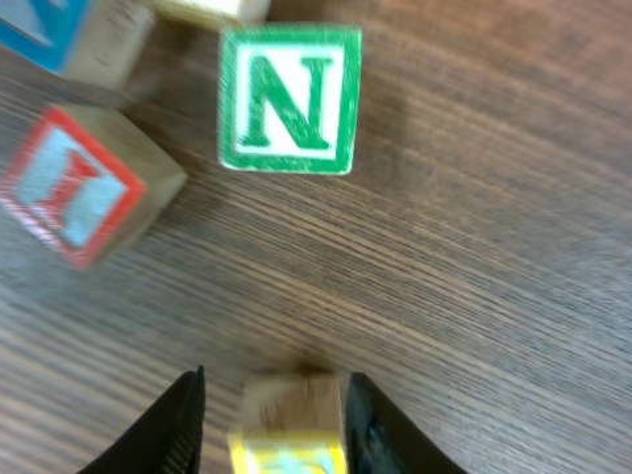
Q: How far back from the lens is the point at (500, 120), in centimeters?
A: 11.9
Q: How far back from the lens is the point at (188, 125), in centimeters?
A: 12.2
Q: How far back from the lens is the point at (475, 333), in centimeters?
A: 13.4
Q: How far back from the lens is the point at (224, 249), in centimeters?
A: 13.1
Q: How far back from the lens is the point at (141, 174), in centimeters?
A: 9.9
Q: How far back from the lens is the point at (92, 450), in centimeters?
A: 15.2
